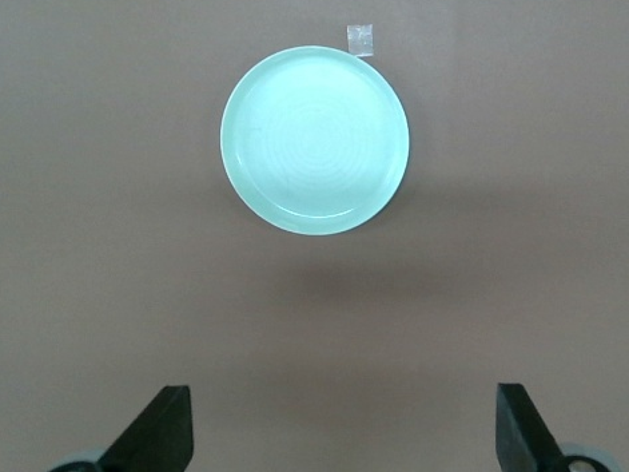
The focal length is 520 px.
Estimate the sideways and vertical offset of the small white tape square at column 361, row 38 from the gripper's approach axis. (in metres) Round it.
Shift 0.01 metres to the left and 0.19 metres up.
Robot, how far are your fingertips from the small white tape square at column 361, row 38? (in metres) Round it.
Close to 0.40 metres.
